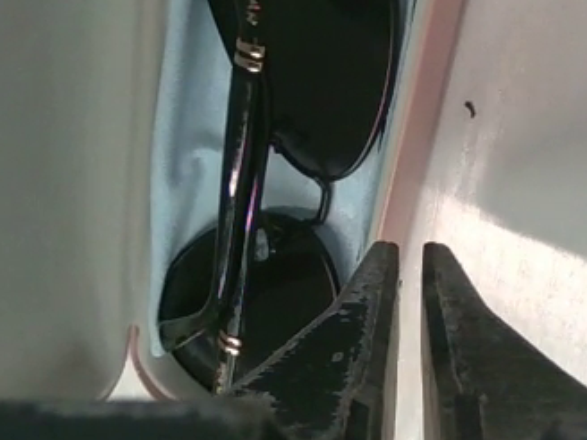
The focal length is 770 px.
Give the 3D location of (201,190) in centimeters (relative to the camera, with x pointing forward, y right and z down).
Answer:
(18.5, -2.1, -0.7)

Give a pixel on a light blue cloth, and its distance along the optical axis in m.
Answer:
(187, 97), 0.174 m

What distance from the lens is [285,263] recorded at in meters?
0.178

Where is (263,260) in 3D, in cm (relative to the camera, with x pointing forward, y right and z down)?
(18.0, -0.6, 0.9)

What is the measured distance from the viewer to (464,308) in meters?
0.105

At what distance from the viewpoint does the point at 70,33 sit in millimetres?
159

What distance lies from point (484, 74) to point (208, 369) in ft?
0.333

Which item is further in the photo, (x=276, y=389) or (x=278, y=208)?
(x=278, y=208)

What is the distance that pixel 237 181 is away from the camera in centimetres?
16.2

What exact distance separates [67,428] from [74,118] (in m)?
0.142

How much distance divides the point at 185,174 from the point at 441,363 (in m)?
0.109

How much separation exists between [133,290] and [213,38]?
7.9cm

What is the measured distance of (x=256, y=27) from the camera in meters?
0.146

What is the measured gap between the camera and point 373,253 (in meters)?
0.134

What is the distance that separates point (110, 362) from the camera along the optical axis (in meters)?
0.224

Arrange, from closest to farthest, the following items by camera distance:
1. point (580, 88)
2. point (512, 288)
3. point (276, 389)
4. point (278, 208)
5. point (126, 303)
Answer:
point (276, 389) < point (580, 88) < point (512, 288) < point (278, 208) < point (126, 303)

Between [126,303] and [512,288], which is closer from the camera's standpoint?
[512,288]

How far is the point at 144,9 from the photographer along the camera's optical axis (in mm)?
172
